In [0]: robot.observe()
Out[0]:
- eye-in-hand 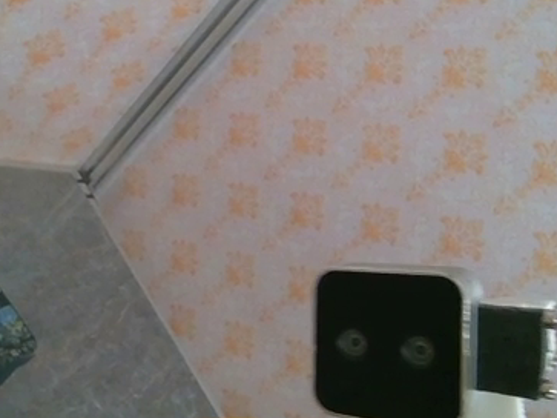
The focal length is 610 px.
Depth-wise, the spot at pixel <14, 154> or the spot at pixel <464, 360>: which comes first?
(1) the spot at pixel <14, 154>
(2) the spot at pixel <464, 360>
(2) the spot at pixel <464, 360>
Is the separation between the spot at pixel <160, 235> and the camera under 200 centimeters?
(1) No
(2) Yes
(2) Yes
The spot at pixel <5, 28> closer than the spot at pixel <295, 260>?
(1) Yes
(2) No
(1) Yes
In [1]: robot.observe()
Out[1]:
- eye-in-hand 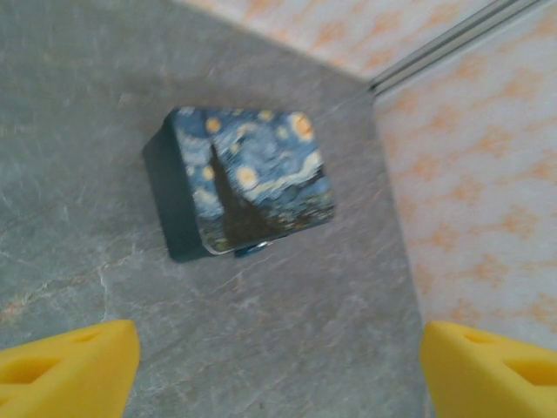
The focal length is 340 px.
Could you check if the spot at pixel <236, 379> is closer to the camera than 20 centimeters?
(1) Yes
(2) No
(2) No
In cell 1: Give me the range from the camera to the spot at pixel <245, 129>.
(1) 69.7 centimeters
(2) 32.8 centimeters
(2) 32.8 centimeters
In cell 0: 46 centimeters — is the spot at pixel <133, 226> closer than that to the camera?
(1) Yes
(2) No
(2) No
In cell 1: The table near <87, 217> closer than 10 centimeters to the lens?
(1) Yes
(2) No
(2) No
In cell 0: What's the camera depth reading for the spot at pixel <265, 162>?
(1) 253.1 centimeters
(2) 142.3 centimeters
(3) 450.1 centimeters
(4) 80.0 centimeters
(4) 80.0 centimeters
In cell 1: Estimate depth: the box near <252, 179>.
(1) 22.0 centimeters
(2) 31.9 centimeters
(2) 31.9 centimeters
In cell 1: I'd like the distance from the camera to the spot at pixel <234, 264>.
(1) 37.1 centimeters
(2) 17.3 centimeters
(1) 37.1 centimeters
